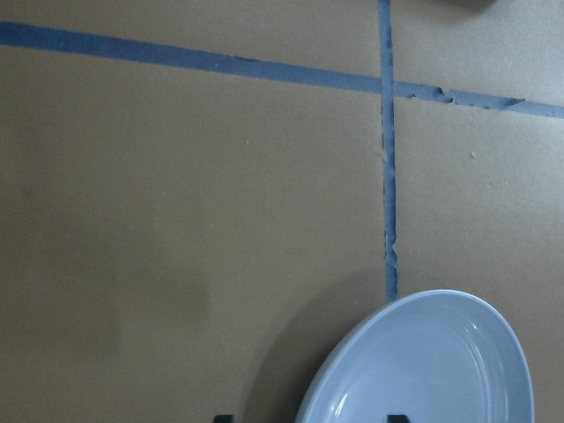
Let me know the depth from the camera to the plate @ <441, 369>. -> 27.7 cm
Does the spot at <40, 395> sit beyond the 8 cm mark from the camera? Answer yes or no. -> yes
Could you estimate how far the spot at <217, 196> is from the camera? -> 21.0 cm
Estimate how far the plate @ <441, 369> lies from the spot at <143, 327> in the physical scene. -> 19.9 cm
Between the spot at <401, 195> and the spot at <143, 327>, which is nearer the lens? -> the spot at <143, 327>
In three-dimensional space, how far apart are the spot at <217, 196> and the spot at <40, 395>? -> 11.6 cm
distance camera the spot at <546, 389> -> 34.0 cm
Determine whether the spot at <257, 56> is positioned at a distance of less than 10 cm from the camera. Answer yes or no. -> no
